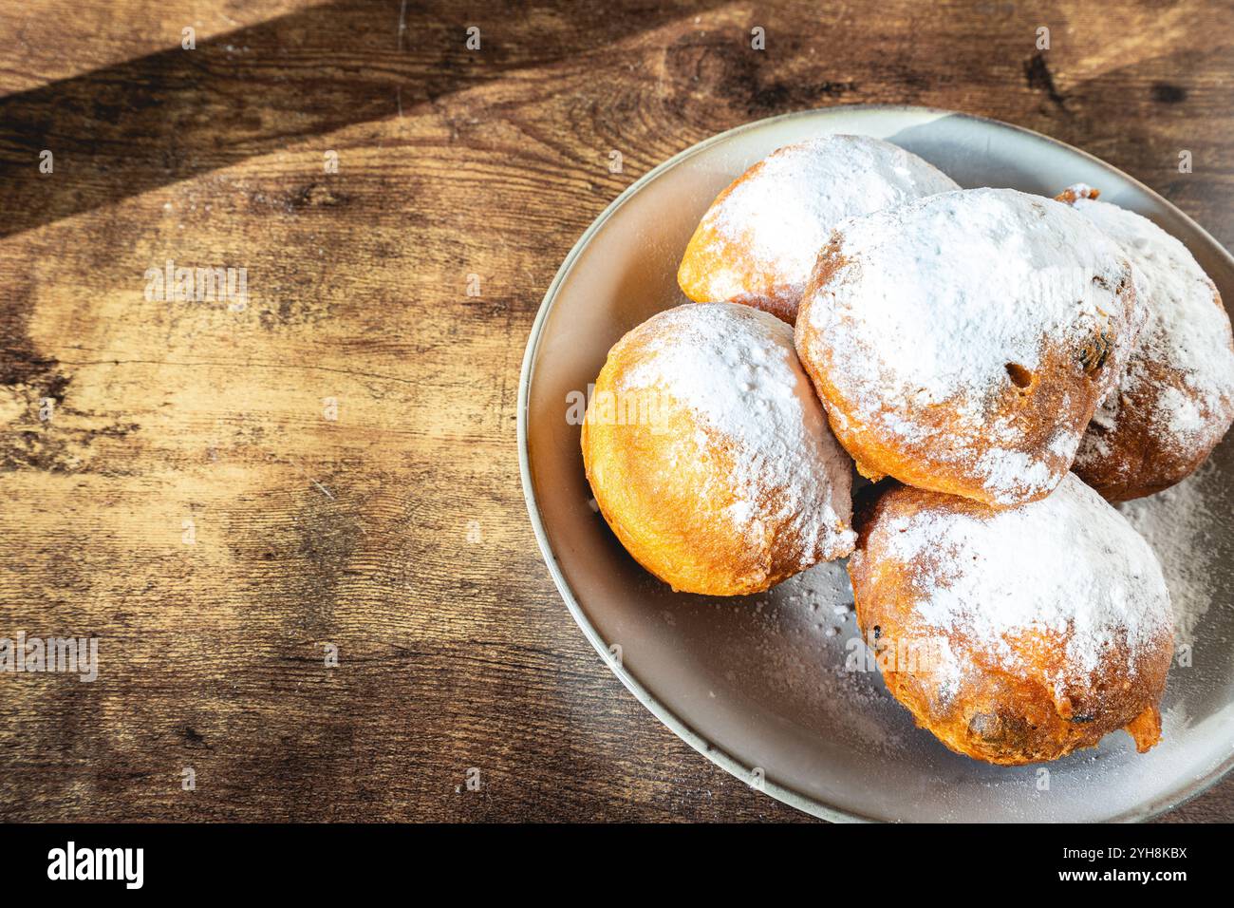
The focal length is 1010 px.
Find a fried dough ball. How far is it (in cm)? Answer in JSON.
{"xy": [966, 340], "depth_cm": 22.9}
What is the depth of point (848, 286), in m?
0.238
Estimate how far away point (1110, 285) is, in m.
0.242
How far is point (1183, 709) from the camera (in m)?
0.267
